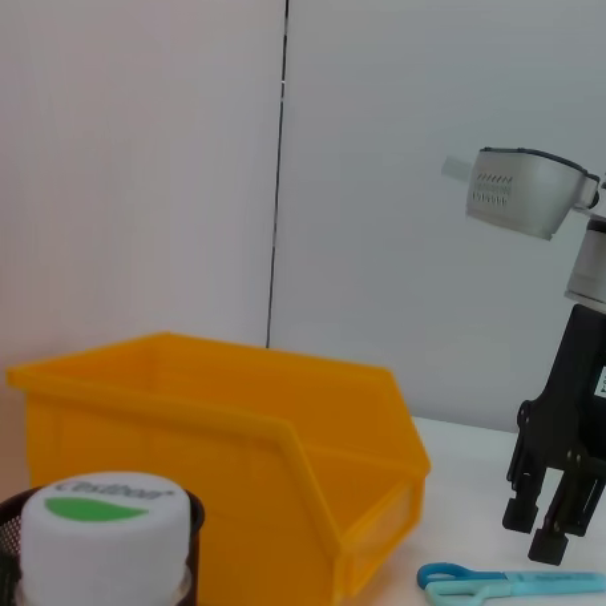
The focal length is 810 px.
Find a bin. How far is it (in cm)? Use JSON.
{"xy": [299, 452], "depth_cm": 40.5}
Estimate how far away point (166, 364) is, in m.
0.574
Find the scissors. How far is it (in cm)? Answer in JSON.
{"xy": [447, 582], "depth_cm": 49.2}
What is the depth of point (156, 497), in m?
0.167
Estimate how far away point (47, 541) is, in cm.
15.2
